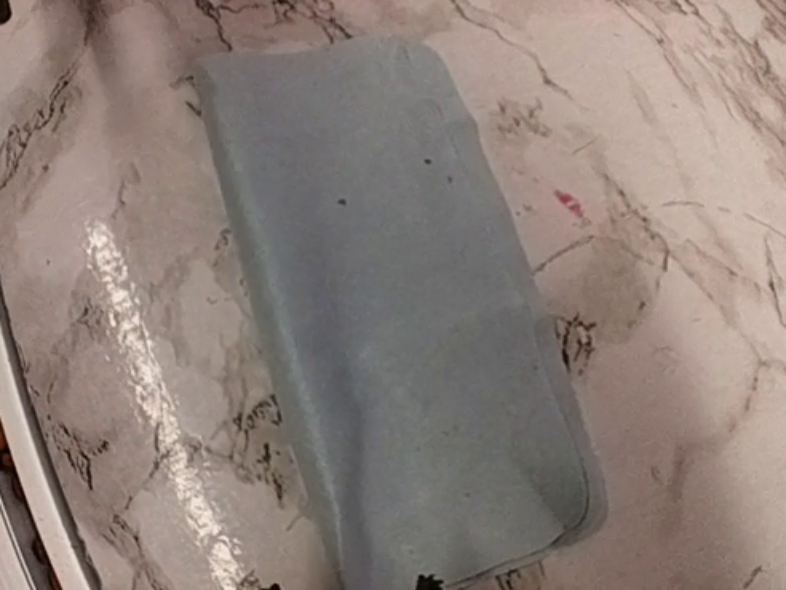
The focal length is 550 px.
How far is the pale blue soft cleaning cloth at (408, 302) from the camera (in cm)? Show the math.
True size ≈ 6.5 cm
Edges: (264, 346), (527, 266)
Size in pixels = sqrt((527 - 264)^2 + (346 - 266)^2) = 275 px
Distance = focal length * true size / size in pixels = 550 * 6.5 / 275 = 13.0 cm
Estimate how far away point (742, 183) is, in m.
0.13
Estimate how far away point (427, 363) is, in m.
0.12
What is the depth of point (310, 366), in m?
0.12
